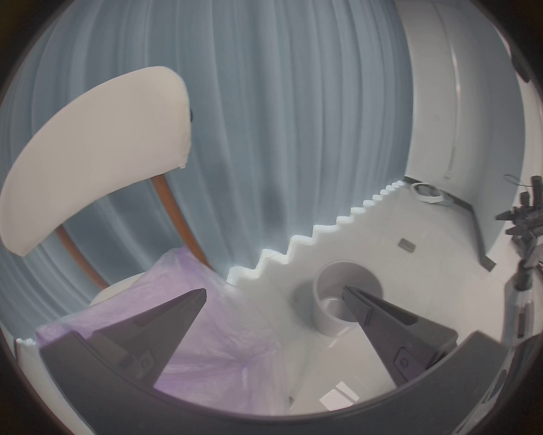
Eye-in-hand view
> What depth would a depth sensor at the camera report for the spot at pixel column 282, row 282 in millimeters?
691 mm
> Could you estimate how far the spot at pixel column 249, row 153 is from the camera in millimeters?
521 mm
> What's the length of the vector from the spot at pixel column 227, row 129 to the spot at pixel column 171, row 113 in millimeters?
353 mm
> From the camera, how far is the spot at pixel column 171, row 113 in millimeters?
126 mm
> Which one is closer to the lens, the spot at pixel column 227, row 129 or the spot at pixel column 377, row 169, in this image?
The spot at pixel column 227, row 129
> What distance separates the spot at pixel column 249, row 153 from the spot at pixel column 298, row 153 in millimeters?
252 mm
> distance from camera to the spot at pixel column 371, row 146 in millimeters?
879 mm
